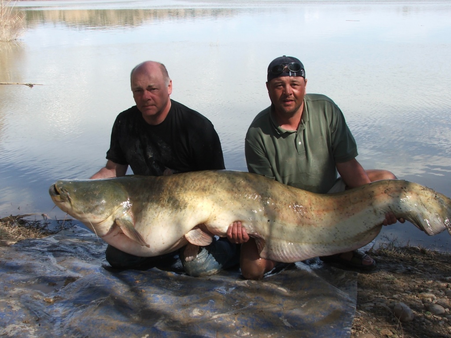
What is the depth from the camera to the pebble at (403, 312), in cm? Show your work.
Opposite edges: (393, 312), (413, 312)
Actual size across the view ≈ 11.5 cm
Apparent size = 413 - 393 = 20 px
Focal length ≈ 430 px
Distance = focal length * actual size / apparent size = 430 * 11.5 / 20 = 247.2 cm
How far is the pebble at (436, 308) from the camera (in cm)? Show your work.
Opposite edges: (428, 306), (445, 312)
Actual size across the view ≈ 11.1 cm
Apparent size = sqrt((445 - 428)^2 + (312 - 306)^2) = 18 px
Distance = focal length * actual size / apparent size = 430 * 11.1 / 18 = 265.2 cm
